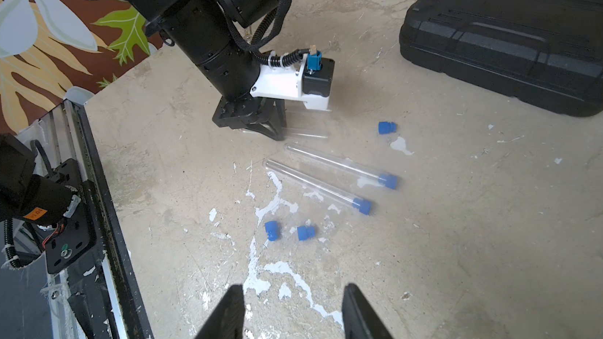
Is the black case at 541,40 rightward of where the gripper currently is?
yes
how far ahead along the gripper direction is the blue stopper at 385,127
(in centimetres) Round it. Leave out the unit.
26
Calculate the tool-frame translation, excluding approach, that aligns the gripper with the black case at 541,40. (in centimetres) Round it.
right: 28 / up: 8
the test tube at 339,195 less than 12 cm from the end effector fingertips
no
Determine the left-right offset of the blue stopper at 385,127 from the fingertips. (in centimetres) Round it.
right: 13
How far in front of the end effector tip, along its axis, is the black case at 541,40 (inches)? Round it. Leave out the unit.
9
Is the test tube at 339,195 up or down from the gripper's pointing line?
down
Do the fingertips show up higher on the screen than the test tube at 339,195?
no
